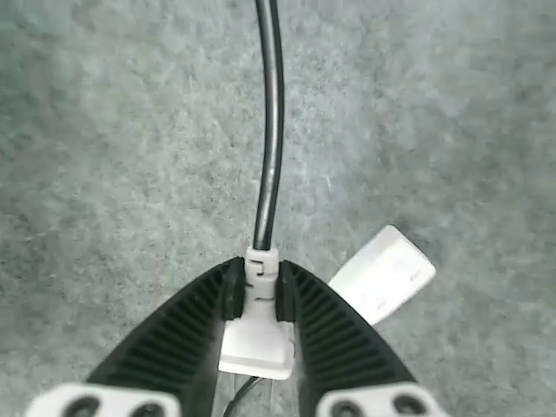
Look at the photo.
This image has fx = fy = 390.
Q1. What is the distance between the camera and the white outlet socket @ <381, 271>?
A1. 19.1 centimeters

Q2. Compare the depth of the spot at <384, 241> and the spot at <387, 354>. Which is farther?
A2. the spot at <384, 241>

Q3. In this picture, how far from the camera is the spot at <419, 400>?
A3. 7.5 centimeters

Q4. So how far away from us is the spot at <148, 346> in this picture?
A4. 8.7 centimeters

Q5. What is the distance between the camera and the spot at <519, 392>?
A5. 23.9 centimeters

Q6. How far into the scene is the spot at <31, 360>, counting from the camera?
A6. 22.2 centimeters

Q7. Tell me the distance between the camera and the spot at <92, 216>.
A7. 19.8 centimeters

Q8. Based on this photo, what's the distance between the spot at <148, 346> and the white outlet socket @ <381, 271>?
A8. 12.9 centimeters

